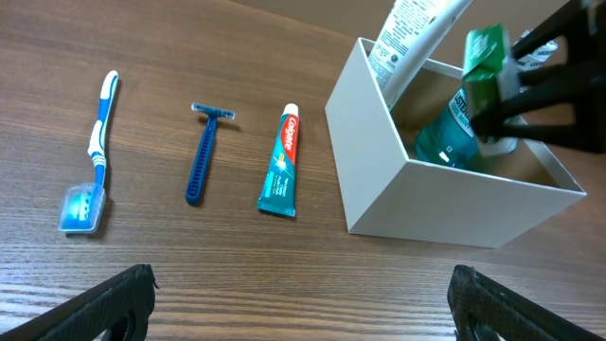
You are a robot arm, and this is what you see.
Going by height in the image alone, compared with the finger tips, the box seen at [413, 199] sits higher.
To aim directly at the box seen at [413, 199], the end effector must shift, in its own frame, down.
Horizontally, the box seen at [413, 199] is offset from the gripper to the right.
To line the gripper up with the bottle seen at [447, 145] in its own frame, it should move 0.166 m to the right and 0.057 m down.
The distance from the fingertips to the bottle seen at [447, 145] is 0.315 m.
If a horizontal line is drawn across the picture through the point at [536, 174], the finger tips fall below it.
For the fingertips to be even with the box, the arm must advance 0.143 m.
